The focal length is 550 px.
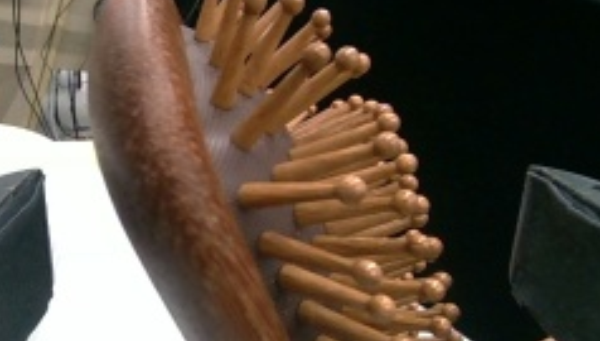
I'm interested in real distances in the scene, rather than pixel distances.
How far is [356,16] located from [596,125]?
1.931 ft

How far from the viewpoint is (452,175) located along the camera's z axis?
130.6 cm

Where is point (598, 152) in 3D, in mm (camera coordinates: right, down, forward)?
(577, -35, 1158)

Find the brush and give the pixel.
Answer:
(192, 226)

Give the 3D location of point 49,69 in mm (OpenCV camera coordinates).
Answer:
(-764, -308, 1573)

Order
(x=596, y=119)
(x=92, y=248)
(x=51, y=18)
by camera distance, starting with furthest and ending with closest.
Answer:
(x=51, y=18)
(x=596, y=119)
(x=92, y=248)

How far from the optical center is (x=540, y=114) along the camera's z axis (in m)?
1.203

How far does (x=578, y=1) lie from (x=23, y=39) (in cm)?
135.3

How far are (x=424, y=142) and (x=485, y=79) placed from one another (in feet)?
0.631

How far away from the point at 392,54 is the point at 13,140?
1.171 meters

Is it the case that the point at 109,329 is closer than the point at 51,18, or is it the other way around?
the point at 109,329

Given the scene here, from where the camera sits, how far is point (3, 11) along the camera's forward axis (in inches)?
54.09

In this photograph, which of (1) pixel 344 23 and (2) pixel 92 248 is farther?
(1) pixel 344 23

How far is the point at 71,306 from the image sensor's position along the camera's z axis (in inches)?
13.31

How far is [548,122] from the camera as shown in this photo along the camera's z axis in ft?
3.927

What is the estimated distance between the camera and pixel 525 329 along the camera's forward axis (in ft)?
4.031

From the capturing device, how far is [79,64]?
5.395 feet

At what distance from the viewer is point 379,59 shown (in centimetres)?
139.4
